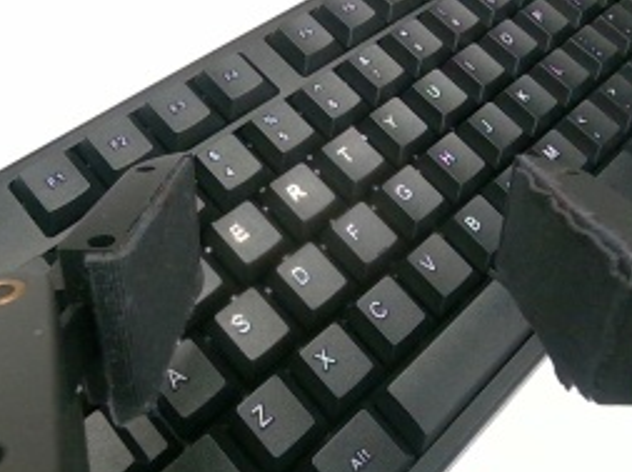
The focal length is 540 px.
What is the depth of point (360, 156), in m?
0.153
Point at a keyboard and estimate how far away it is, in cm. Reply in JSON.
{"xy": [595, 58], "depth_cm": 18.4}
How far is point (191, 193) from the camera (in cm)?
10.9
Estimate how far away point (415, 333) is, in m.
0.135
